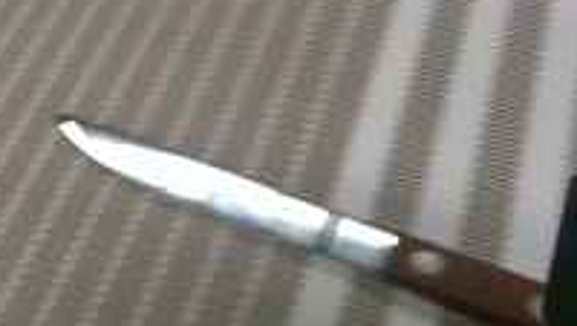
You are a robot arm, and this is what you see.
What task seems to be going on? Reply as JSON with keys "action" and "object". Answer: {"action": "unclear, possibly picking up", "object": "knife"}
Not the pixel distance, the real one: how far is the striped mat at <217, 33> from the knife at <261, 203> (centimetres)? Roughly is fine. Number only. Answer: 6
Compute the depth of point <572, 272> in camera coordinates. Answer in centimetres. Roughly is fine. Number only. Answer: 10
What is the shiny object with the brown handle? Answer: A knife
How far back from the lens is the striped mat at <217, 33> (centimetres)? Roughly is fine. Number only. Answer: 21
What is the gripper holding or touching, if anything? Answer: Can't tell; a dark shape at the right edge meets the knife's handle
